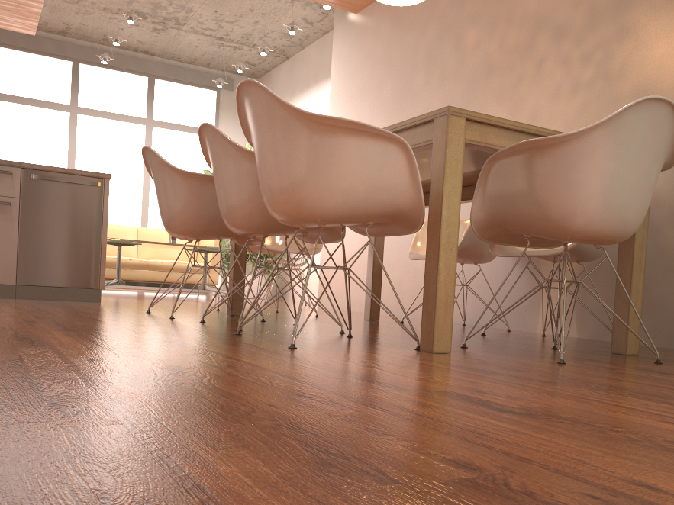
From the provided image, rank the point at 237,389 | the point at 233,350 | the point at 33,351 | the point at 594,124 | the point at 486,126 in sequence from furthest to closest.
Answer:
the point at 486,126 > the point at 594,124 > the point at 233,350 > the point at 33,351 > the point at 237,389

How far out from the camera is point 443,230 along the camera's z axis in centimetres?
222

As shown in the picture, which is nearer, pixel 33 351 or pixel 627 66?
pixel 33 351

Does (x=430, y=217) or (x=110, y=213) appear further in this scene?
(x=110, y=213)

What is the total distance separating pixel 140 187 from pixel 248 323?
23.7 feet

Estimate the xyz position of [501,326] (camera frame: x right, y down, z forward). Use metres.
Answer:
(1.08, 0.49, 4.41)

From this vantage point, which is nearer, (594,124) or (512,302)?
(594,124)

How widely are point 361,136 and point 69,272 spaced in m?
3.14

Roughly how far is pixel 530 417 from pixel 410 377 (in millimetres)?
470

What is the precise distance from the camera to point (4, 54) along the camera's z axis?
30.1ft

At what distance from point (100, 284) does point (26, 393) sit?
387 cm

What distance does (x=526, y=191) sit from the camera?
7.57 ft

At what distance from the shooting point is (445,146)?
2233 millimetres

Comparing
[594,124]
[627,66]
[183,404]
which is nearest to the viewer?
[183,404]

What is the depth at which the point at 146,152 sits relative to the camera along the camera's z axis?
3541mm

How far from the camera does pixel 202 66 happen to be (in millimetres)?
10409

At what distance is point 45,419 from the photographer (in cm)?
86

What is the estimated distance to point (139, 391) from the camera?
1116mm

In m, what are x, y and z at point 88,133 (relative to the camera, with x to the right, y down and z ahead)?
(-3.45, -1.64, 9.62)

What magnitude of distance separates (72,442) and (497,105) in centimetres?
432

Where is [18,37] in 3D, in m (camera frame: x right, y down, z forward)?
(-4.17, -2.80, 9.21)

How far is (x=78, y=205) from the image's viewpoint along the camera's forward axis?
467 cm

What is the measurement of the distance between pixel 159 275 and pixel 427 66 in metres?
4.30
